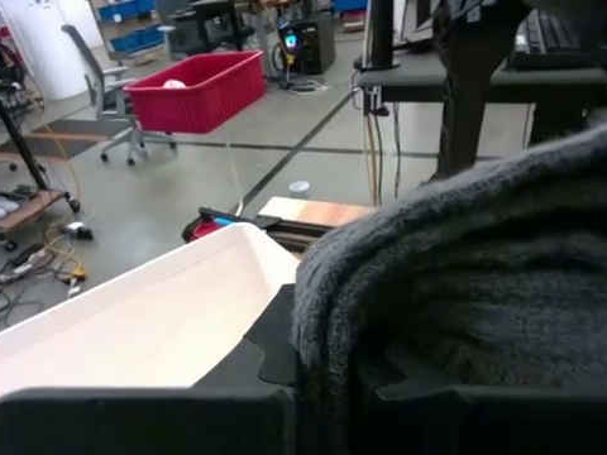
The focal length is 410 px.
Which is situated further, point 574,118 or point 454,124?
point 574,118

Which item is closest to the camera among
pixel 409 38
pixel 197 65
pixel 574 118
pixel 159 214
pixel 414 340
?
pixel 414 340

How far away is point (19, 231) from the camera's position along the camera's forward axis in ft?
8.260

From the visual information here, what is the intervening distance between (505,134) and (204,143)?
229.5 cm

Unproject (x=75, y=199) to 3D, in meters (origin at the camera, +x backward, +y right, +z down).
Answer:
(-2.826, -1.652, -0.206)

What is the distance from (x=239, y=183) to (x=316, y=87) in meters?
2.038

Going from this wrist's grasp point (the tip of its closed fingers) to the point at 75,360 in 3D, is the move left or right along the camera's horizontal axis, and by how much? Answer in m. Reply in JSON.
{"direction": "left", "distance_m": 0.245}

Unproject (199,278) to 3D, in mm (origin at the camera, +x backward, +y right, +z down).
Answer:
(-472, -123, 60)

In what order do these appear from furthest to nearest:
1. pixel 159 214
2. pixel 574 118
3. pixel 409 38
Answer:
pixel 159 214
pixel 409 38
pixel 574 118

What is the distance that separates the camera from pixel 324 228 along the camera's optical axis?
819 mm

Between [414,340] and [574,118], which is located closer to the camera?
[414,340]

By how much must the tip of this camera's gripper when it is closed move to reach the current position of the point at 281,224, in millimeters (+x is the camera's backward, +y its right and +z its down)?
(-741, -49, -26)

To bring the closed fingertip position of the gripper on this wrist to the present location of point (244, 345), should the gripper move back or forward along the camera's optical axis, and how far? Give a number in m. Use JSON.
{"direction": "back", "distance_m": 0.039}

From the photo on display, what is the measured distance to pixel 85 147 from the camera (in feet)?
12.129

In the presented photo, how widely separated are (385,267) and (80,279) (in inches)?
92.30

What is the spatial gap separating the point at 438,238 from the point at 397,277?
0.011 metres

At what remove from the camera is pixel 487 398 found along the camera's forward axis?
3.6 centimetres

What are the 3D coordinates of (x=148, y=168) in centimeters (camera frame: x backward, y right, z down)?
(-317.4, -123.8, -46.8)

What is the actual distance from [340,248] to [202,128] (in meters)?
1.741

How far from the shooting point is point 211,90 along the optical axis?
168.5 cm

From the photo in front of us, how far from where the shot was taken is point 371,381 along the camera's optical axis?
0.061 metres

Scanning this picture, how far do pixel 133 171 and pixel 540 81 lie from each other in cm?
300.9

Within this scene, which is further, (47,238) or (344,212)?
(47,238)

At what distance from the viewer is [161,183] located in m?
2.936

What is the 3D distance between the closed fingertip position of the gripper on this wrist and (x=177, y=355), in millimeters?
407

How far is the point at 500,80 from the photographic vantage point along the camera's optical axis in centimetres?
79.1

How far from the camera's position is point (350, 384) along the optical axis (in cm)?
6.9
